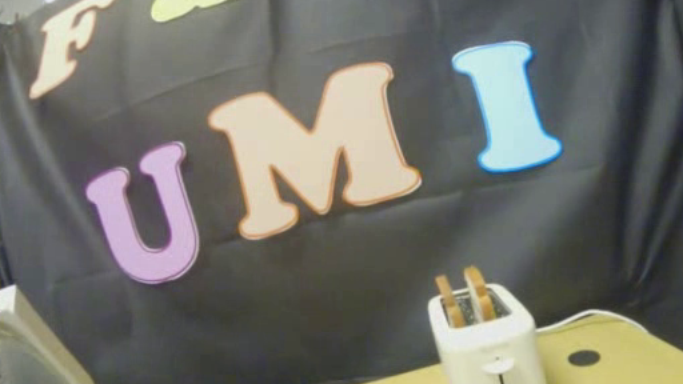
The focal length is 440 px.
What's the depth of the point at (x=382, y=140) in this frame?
833 mm

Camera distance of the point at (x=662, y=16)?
794 mm

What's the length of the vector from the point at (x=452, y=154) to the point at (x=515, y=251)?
252 mm

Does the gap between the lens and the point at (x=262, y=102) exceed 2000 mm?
No

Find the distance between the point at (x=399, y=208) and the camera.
822 mm

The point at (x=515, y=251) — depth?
772 mm

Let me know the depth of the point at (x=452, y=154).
818 mm

